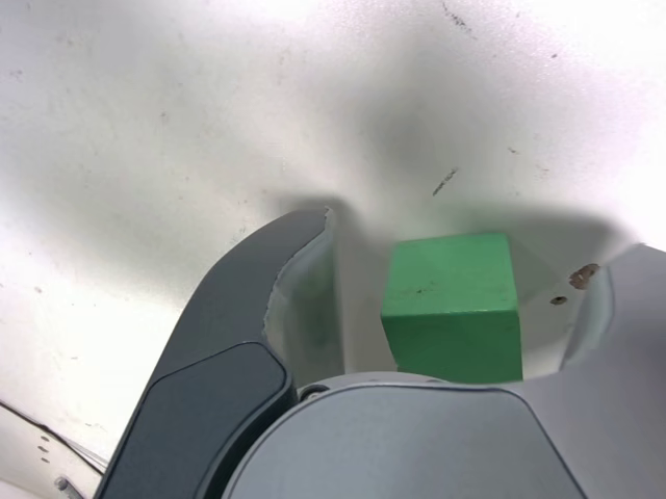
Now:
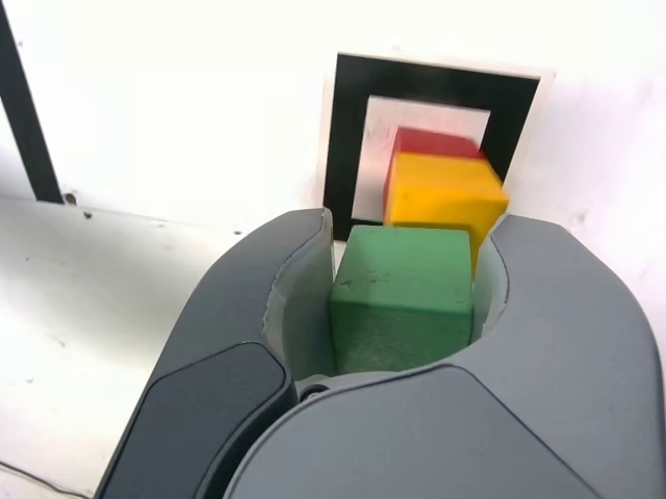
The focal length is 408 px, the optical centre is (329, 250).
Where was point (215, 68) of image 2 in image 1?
out of view
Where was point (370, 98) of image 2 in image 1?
out of view
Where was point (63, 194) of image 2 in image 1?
out of view
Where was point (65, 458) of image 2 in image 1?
out of view
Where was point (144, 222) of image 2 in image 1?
out of view
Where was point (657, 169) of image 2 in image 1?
out of view
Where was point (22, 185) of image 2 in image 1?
out of view
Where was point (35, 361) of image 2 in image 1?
out of view
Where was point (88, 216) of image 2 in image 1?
out of view
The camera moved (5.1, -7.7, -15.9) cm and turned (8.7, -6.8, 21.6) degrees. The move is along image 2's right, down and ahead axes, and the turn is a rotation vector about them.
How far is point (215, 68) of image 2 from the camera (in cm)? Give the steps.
Same point in image 1: out of view, so can't triangulate
Depth by eye ≈ 20.7 cm
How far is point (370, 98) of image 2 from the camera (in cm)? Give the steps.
Same point in image 1: out of view, so can't triangulate
Depth by eye ≈ 20.6 cm
